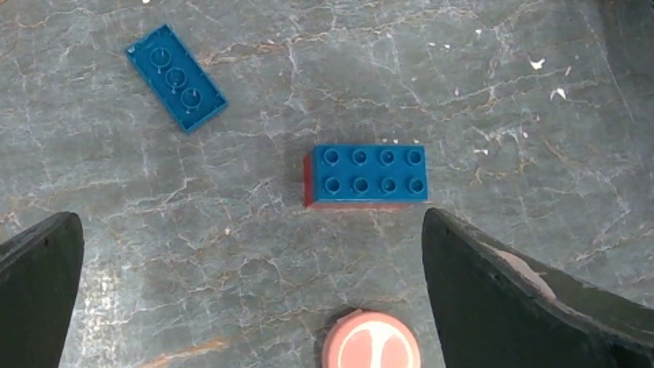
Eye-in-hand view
Operator: Which side of the blue brick at (194,101) is the inner side, facing the pink disc, in the image, right or left?
Robot: right
Operator: If a laser pointer's dot moved from the blue brick at (194,101) to the pink disc on a screen displaying this picture, would it travel right or left?
Robot: right
Operator: If you slide a card upward over the picture from the bottom, which of the blue brick at (194,101) or the pink disc disappears sooner?
Robot: the pink disc
